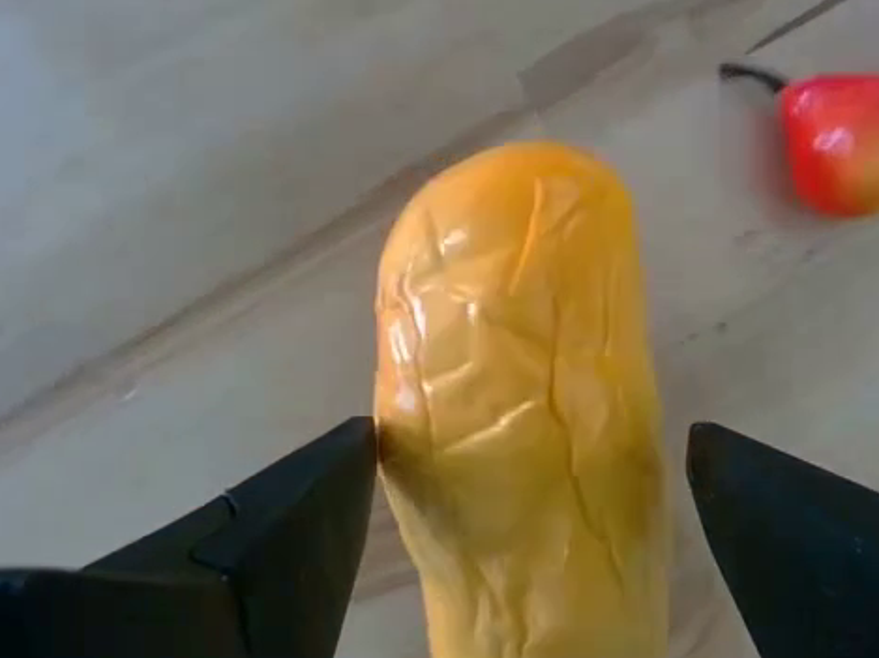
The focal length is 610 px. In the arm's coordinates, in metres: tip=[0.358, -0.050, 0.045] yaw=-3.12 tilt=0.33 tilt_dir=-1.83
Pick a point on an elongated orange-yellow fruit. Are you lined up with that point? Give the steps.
Elongated orange-yellow fruit: at (520, 402)
Spot straight below the gripper: (535, 444)
Offset right in the image ≈ -0.004 m
Offset up in the image ≈ 0.009 m
Image right, in the arm's axes = (cos(yaw), sin(yaw)) = (cos(-3.12), sin(-3.12)) = (-1.000, -0.022)
Image up, in the arm's axes = (-sin(yaw), cos(yaw)) = (0.022, -1.000)
Move = offset right * image right + offset up * image up = -0.004 * (-1.000, -0.022) + 0.009 * (0.022, -1.000) = (0.004, -0.009) m
Target = tip + move = (0.358, -0.050) + (0.004, -0.009) = (0.362, -0.059) m
Distance to move = sqrt(0.004^2 + (-0.009)^2) = 0.010 m
Lined up (within 0.02 m)? 0.010 < 0.02, so yes
